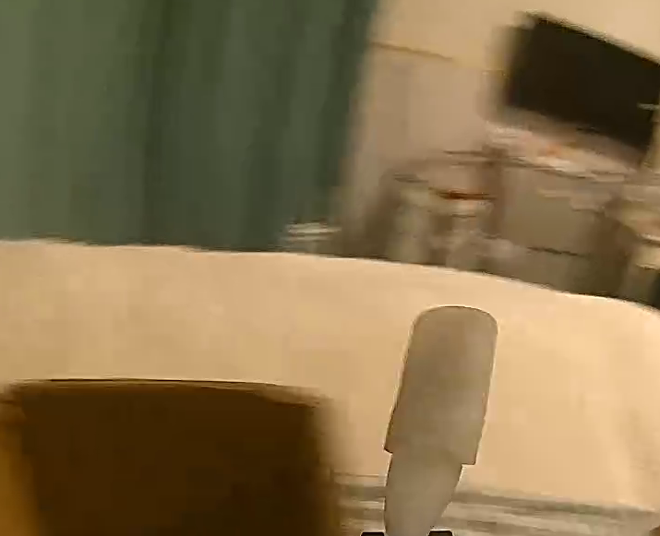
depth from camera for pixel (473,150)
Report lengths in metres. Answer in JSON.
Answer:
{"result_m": 2.263}
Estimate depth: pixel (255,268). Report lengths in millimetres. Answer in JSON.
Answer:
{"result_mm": 721}
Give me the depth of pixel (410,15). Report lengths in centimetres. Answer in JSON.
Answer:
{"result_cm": 216.5}
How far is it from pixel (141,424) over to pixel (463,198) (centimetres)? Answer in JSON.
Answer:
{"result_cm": 174.5}
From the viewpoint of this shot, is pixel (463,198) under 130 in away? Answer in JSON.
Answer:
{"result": true}
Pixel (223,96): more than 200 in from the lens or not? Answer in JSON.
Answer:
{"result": false}
